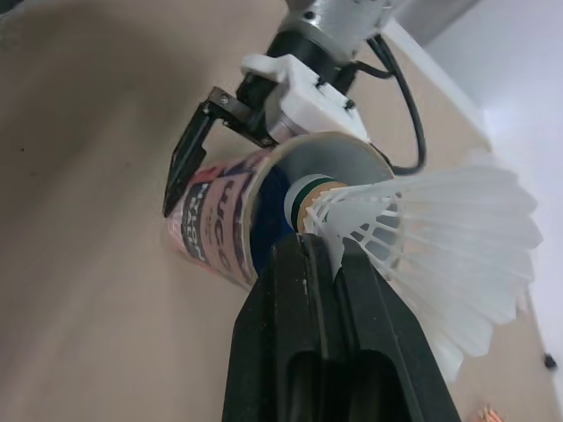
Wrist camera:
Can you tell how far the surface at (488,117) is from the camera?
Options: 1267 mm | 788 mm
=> 788 mm
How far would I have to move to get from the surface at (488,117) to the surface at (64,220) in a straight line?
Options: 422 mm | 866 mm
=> 866 mm
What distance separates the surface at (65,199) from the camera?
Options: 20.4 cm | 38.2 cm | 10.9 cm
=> 20.4 cm
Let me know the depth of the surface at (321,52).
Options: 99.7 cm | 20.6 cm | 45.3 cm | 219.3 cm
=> 20.6 cm
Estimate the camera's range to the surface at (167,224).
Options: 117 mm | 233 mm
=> 233 mm
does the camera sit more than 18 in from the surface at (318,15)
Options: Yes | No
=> No
